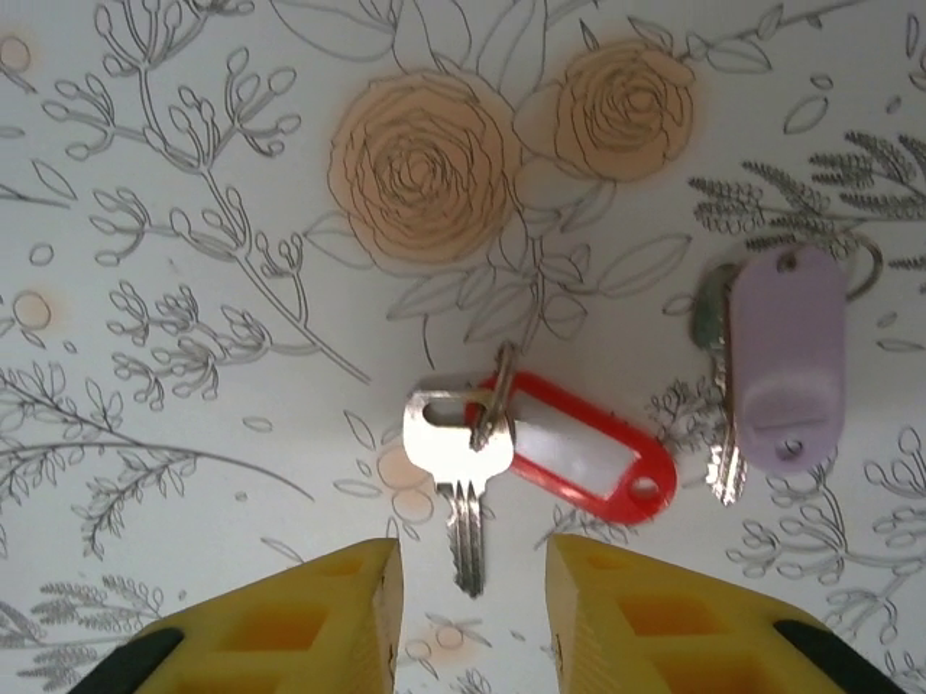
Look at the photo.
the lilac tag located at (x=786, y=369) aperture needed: 0.9 inches
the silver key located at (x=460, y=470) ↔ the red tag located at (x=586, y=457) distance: 1.1 inches
